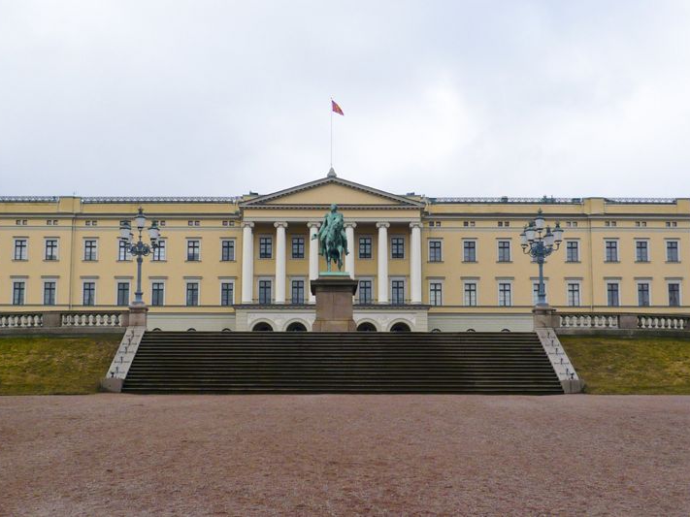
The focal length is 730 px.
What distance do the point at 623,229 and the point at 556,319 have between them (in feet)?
137

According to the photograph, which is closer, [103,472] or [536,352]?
[103,472]

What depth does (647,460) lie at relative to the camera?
490 inches

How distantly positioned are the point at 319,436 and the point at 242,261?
5735cm

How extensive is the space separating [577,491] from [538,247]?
2377 centimetres

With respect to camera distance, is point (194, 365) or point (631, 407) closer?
point (631, 407)

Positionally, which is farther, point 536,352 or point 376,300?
point 376,300

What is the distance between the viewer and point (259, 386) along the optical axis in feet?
84.4

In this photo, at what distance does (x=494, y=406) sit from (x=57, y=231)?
60790mm

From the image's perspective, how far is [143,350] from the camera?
96.4 feet

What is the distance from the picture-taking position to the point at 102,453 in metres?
12.7

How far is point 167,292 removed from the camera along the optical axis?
70403 mm

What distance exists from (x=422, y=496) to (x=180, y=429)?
7.09 m

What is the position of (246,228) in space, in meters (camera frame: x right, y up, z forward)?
(-9.27, 2.84, 68.79)

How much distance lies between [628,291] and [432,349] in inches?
1845

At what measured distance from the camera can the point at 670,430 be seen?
50.8 ft

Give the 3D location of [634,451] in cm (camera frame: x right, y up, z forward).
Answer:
(524, -350, 1321)

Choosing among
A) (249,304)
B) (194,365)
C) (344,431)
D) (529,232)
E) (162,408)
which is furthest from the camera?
(249,304)

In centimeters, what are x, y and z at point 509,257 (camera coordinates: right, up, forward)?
(1614, 9, 7128)

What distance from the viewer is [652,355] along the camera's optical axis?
3009 centimetres

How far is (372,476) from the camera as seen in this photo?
10962 millimetres

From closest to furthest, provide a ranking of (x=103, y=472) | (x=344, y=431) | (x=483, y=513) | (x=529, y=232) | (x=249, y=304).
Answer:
(x=483, y=513) → (x=103, y=472) → (x=344, y=431) → (x=529, y=232) → (x=249, y=304)

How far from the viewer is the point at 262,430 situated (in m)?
15.2
